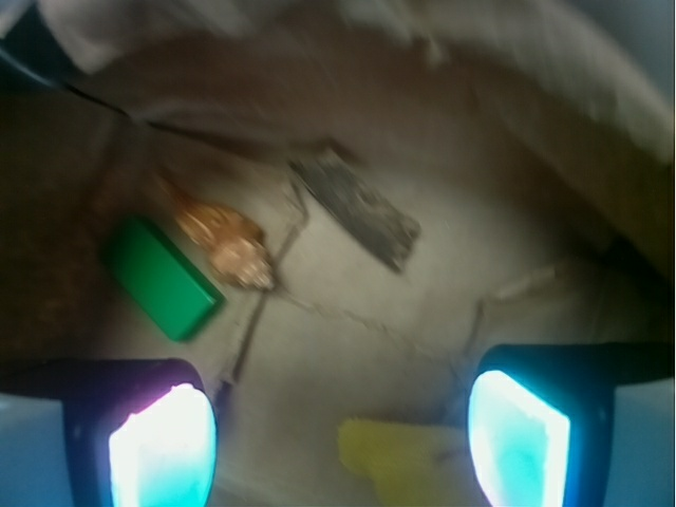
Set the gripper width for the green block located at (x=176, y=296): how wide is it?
Roughly 1.2 in.

